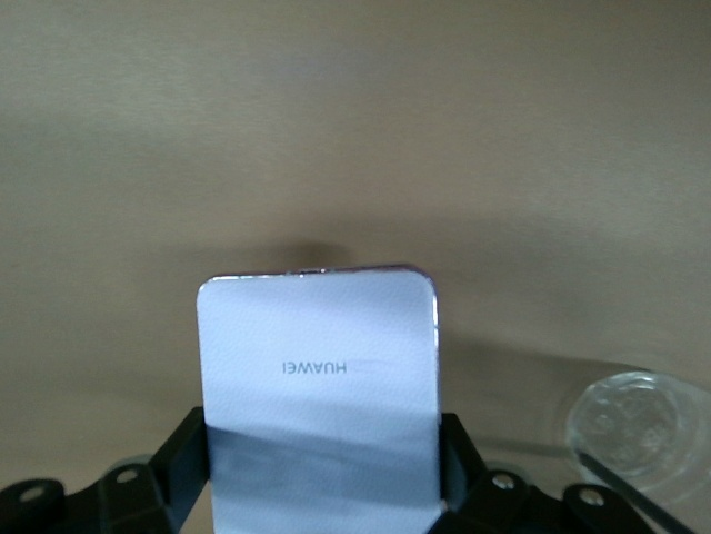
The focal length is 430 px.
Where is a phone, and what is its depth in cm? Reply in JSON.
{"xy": [319, 364], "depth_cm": 13.2}
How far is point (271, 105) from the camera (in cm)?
17.0
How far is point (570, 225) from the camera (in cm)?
18.4
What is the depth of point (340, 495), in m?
0.13
